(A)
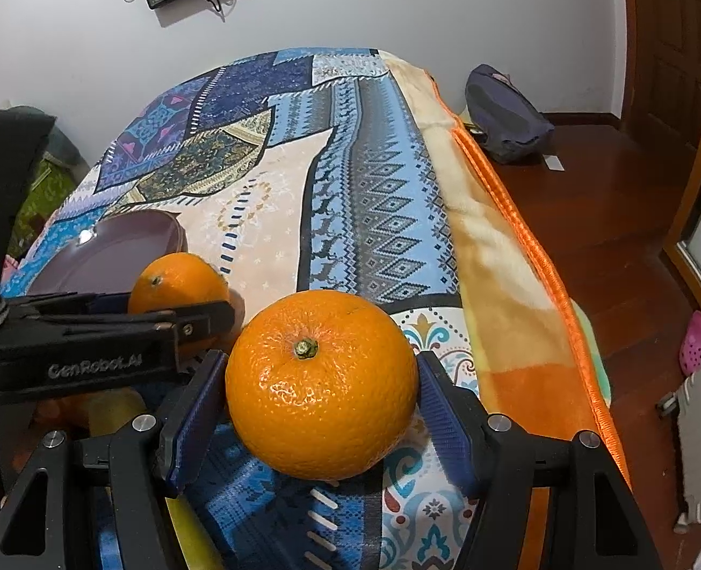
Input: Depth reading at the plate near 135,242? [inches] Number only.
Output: 10.6
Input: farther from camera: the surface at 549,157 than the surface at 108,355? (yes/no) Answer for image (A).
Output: Yes
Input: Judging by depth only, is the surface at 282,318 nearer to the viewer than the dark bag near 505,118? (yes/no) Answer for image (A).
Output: Yes
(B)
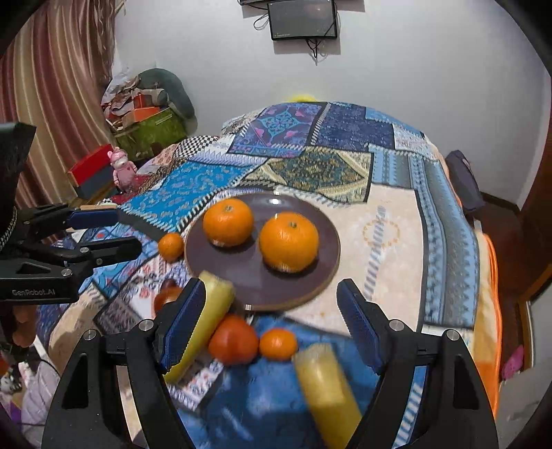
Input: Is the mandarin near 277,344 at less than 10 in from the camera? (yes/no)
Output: Yes
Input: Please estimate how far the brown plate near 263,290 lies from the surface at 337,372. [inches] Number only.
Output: 4.6
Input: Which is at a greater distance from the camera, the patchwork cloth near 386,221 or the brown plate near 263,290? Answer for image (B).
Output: patchwork cloth
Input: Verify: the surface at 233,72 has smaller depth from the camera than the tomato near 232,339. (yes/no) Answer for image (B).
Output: No
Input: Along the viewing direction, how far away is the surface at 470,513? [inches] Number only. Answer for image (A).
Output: 4.1
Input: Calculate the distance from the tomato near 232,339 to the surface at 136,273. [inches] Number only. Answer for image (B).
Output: 6.7
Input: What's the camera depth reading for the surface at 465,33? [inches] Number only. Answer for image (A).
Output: 42.6
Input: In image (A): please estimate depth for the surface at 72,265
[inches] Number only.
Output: 10.3
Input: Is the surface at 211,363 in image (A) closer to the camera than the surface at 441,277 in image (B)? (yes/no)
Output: Yes
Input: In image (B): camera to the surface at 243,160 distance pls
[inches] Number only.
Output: 20.0
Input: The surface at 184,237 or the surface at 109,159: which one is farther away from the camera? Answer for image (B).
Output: surface at 109,159
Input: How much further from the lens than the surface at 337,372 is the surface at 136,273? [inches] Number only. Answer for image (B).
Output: 4.0
